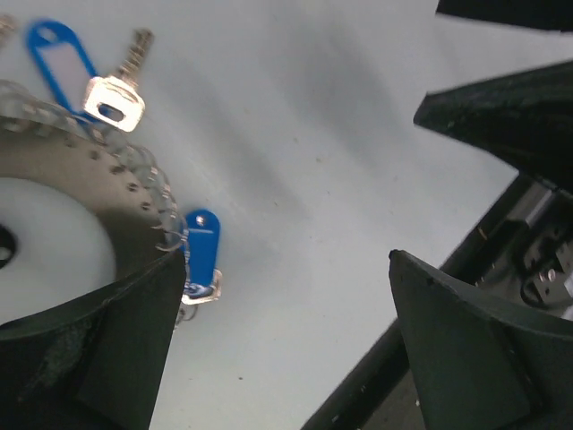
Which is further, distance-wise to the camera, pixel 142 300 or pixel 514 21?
pixel 514 21

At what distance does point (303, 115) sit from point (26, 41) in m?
0.143

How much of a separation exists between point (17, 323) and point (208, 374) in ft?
0.503

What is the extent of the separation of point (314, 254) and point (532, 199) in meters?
0.236

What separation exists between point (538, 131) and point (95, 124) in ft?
0.618

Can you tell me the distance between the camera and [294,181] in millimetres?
222

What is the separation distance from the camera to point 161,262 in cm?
12.9

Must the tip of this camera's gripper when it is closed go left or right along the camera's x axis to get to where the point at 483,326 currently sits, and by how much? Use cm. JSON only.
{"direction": "right", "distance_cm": 4.6}

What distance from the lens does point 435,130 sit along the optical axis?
126 mm

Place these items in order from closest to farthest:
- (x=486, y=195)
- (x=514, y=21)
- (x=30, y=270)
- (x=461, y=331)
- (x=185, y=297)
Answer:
(x=461, y=331), (x=514, y=21), (x=30, y=270), (x=185, y=297), (x=486, y=195)

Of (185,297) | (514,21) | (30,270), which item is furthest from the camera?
(185,297)

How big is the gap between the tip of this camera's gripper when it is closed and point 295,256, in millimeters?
79

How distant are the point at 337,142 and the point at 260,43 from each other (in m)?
0.077

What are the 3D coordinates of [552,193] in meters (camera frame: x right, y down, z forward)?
(0.249, -0.023, 0.327)

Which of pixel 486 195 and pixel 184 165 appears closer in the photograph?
pixel 184 165

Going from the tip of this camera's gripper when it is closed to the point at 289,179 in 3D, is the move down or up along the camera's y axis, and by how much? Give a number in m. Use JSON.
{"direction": "up", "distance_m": 0.042}

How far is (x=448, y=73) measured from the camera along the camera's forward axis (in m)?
0.264

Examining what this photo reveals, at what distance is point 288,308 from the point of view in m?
0.230

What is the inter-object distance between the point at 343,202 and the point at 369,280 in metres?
0.063

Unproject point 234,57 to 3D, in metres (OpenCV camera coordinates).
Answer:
(-0.032, -0.091, 0.199)

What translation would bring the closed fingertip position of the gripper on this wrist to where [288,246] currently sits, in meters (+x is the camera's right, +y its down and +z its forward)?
(0.001, 0.001, 0.076)

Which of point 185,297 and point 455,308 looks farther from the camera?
point 185,297

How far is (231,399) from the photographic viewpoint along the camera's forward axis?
0.219m

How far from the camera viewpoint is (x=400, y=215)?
260mm

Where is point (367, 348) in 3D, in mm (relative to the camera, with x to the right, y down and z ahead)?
(59, 98, 262)

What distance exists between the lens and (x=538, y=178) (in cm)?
12.2

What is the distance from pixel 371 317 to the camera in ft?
0.852
